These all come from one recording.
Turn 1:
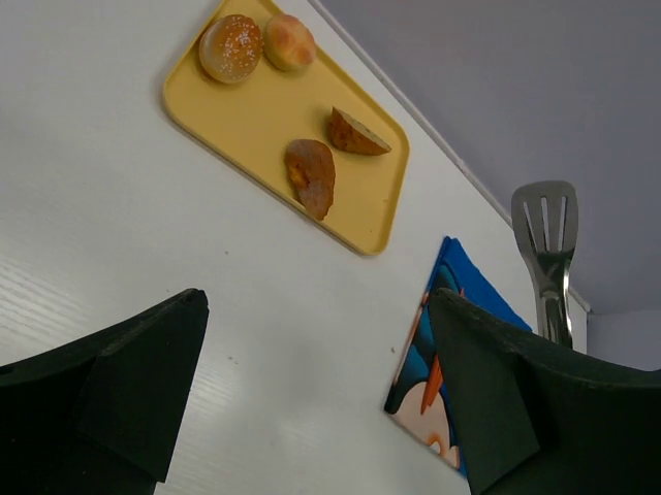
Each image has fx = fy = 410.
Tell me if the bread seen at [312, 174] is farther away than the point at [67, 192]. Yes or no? Yes.
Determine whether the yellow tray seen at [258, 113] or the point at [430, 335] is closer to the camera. The yellow tray seen at [258, 113].
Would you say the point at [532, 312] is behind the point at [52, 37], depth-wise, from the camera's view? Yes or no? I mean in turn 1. Yes.
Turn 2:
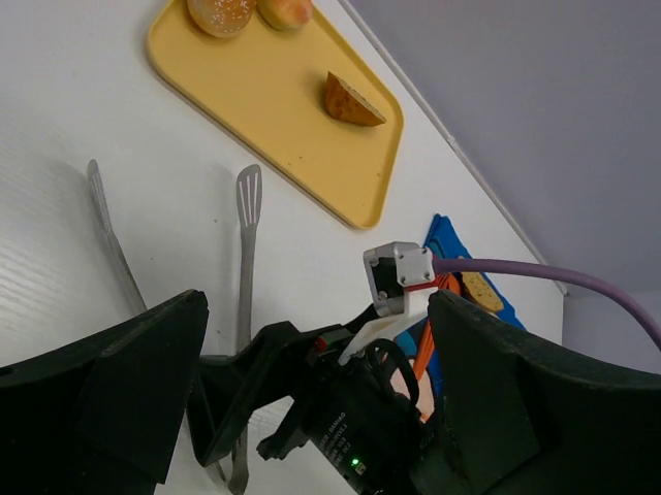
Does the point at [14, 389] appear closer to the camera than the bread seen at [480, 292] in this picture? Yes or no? Yes.
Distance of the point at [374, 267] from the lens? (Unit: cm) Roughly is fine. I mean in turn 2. Roughly 23 cm.
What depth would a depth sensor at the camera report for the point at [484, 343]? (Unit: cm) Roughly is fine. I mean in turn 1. Roughly 10 cm.
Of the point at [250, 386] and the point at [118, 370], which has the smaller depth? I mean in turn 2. The point at [118, 370].
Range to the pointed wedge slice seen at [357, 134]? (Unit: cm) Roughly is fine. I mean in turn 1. Roughly 48 cm.
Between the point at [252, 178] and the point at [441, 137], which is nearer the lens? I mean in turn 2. The point at [252, 178].
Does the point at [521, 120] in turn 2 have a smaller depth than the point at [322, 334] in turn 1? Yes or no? No.
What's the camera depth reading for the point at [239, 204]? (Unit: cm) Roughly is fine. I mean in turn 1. Roughly 40 cm.
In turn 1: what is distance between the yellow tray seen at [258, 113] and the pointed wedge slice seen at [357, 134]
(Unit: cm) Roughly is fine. Roughly 12 cm.
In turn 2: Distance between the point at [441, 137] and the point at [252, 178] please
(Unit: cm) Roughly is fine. Roughly 40 cm.
